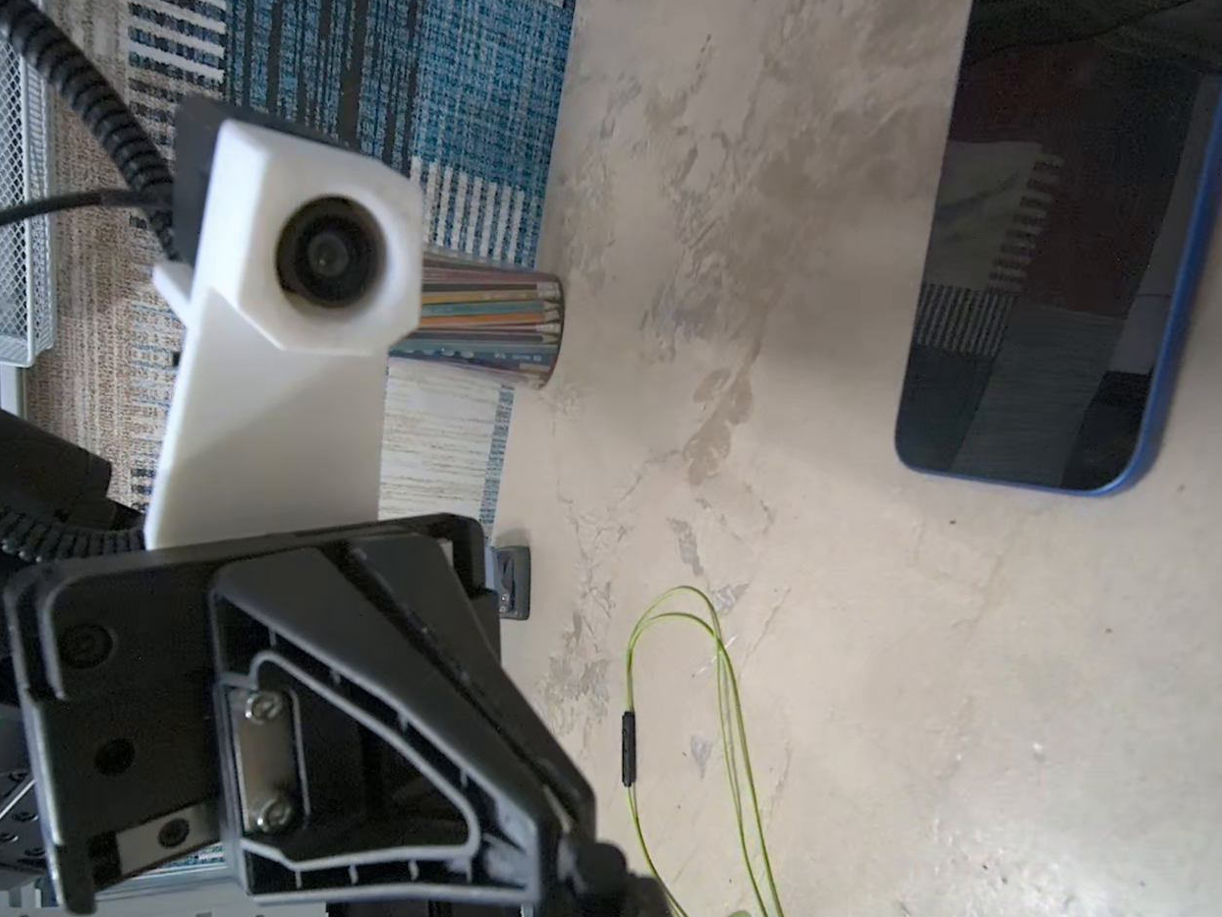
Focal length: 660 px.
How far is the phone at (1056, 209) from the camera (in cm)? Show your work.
Actual size ≈ 7.4 cm
Edges: (939, 188), (1209, 238)
Apparent size = √((1209 − 939)² + (238 − 188)²) = 275 px
Depth = focal length × actual size ÷ apparent size = 660 × 7.4 ÷ 275 = 17.8 cm
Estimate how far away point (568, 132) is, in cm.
52.2
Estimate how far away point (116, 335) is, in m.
0.548
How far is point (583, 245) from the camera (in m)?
0.480
